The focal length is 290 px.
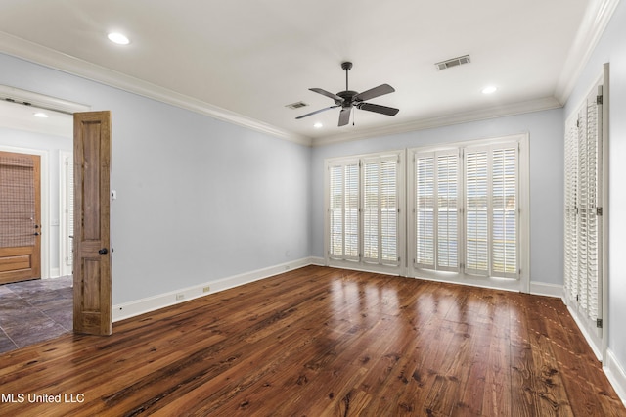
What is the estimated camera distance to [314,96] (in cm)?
418

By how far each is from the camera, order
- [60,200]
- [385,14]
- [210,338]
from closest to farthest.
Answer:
[385,14], [210,338], [60,200]

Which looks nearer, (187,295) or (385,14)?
(385,14)

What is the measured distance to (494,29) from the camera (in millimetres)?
2641

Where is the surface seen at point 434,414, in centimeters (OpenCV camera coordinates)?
(77, 130, 186)

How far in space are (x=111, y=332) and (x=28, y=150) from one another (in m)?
4.57

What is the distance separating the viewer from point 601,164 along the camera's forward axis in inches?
94.7

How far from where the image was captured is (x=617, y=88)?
2154 millimetres

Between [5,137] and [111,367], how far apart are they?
5366mm

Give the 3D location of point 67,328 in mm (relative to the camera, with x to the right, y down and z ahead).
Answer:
(-2706, 1323, 3240)

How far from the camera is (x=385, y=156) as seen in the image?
227 inches

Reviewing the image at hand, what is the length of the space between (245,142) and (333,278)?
295 cm

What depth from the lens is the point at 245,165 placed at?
17.1 ft

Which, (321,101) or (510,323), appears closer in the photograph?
(510,323)

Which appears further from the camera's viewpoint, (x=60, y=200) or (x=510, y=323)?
(x=60, y=200)

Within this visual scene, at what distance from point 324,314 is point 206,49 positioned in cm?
323

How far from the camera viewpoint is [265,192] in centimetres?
565

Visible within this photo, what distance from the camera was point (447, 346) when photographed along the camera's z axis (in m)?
2.79

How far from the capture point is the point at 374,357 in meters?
2.58

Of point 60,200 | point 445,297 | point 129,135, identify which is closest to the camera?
point 129,135

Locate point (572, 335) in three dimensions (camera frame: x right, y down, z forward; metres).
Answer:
(2.64, 1.29, 2.98)

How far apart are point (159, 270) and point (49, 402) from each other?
6.55 ft

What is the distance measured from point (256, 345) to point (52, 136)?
19.7 feet
